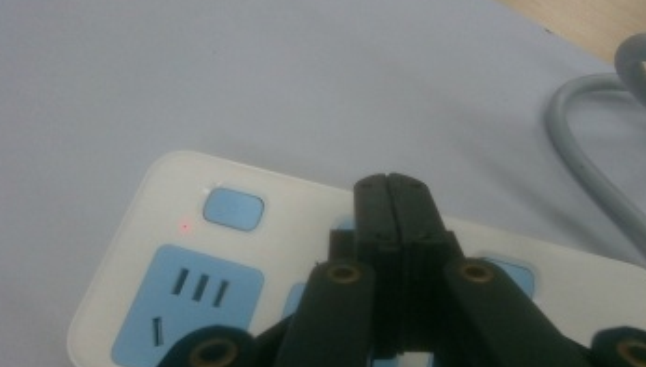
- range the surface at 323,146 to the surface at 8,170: 0.126 metres.
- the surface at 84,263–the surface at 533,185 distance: 0.175 metres.
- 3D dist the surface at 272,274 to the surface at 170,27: 0.138 metres.
